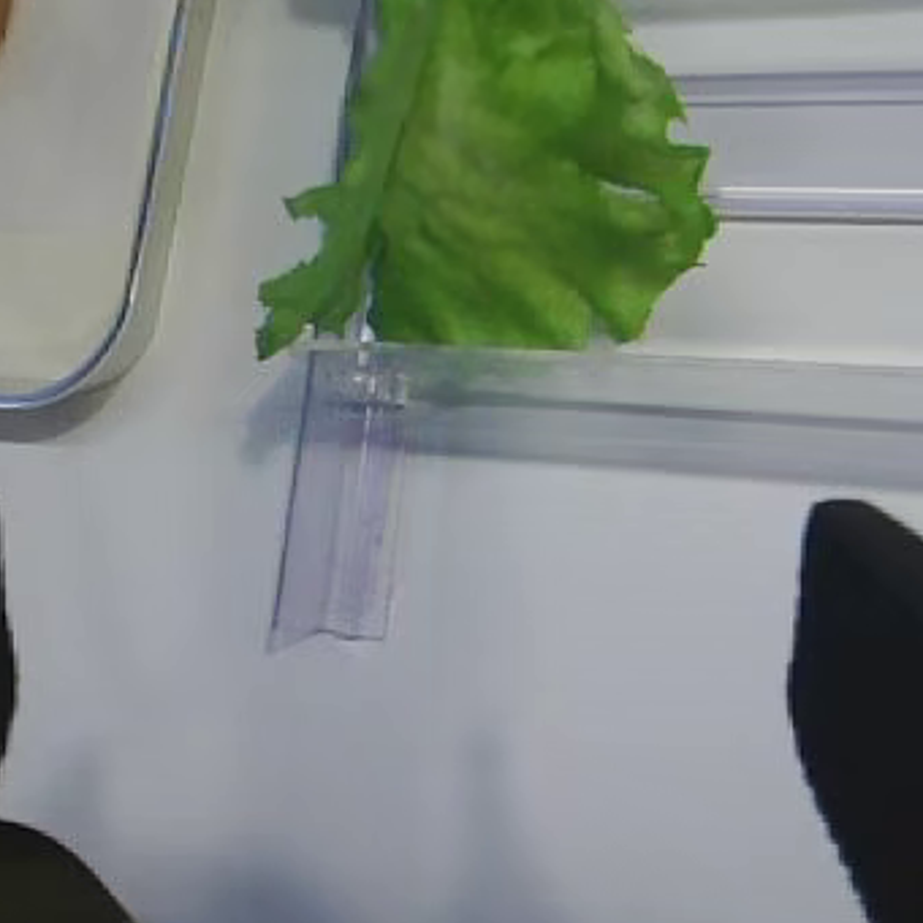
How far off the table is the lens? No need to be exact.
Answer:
29 cm
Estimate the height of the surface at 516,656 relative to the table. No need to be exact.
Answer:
0 cm
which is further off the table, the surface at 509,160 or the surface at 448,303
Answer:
the surface at 509,160
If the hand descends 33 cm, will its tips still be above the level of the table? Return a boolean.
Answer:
false
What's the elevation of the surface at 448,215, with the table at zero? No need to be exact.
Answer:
4 cm
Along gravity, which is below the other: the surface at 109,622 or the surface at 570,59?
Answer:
the surface at 109,622
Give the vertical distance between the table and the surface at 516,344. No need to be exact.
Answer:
2 cm
